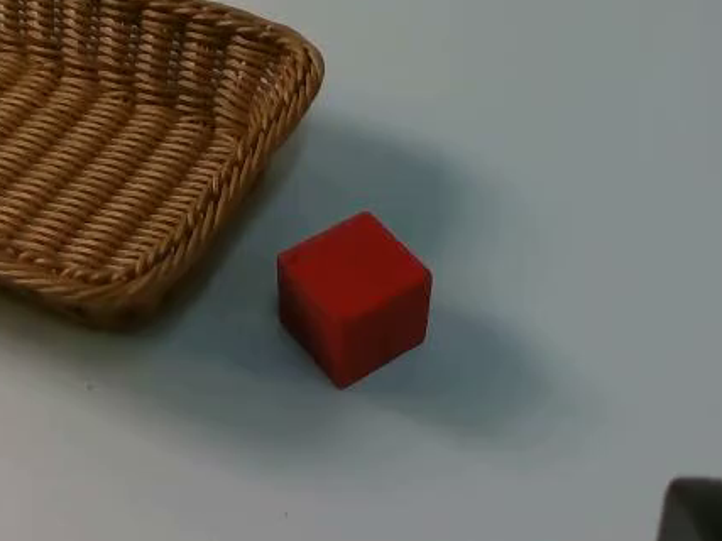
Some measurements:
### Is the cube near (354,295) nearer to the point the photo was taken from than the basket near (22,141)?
yes

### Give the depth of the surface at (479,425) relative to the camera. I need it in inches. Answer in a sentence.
The surface at (479,425) has a depth from the camera of 18.0 inches.

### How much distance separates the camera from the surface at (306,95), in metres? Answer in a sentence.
Relative to the camera, the surface at (306,95) sits at a depth of 0.507 metres.

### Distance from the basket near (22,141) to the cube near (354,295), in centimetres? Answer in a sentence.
The distance of the cube near (354,295) from the basket near (22,141) is about 22.8 centimetres.

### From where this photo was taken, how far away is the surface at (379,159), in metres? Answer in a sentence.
Relative to the camera, the surface at (379,159) sits at a depth of 0.571 metres.

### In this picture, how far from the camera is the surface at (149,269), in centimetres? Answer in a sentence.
The depth of the surface at (149,269) is 43.8 centimetres.

